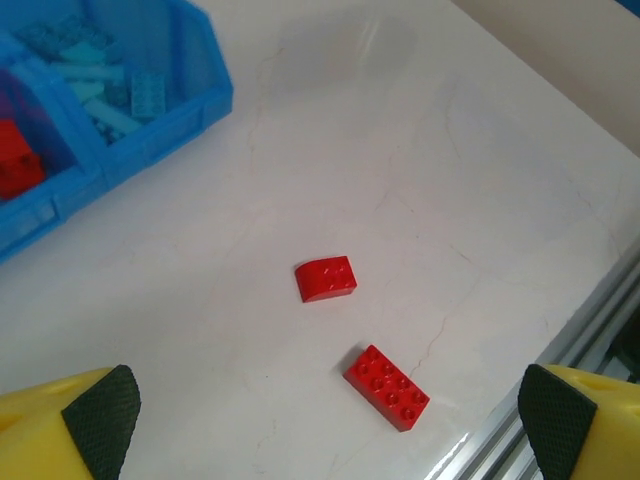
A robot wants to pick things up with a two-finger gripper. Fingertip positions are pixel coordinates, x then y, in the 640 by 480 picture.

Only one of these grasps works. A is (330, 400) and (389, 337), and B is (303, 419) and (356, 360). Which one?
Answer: A

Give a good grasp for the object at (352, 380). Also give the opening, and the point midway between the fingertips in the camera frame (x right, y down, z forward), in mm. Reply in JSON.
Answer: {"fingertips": [[364, 414], [400, 364]], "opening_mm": 54, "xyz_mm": [52, 123, 324]}

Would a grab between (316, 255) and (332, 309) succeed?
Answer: Yes

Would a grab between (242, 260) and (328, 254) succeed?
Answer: No

